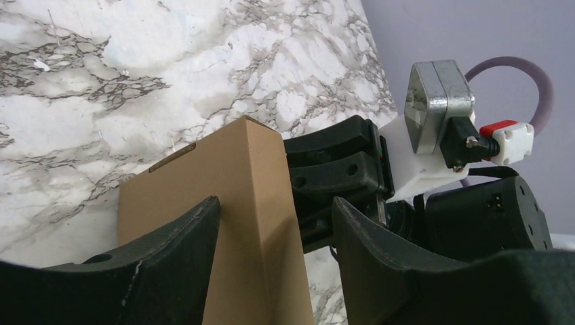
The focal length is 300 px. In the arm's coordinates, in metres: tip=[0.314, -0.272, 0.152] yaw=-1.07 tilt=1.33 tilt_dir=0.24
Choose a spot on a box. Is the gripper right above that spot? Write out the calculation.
Box: at (230, 166)
Spot straight below the gripper: (156, 229)
Gap right in the image ≈ -0.019 m (measured parallel to the ground, though from here the point appears right of the landing spot)
Gap up in the image ≈ 0.018 m
Image right, in the arm's axes = (cos(yaw), sin(yaw)) = (cos(-1.07), sin(-1.07)) = (0.480, -0.877)
Image up, in the arm's axes = (-sin(yaw), cos(yaw)) = (0.877, 0.480)
Move = gap right × image right + gap up × image up = -0.019 × (0.480, -0.877) + 0.018 × (0.877, 0.480) = (0.007, 0.025) m
Target = tip + move = (0.314, -0.272) + (0.007, 0.025) = (0.321, -0.247) m
Length of the move = √(0.007² + 0.025²) = 0.026 m
Lined up (within 0.02 m)? 0.026 ≥ 0.02, so no
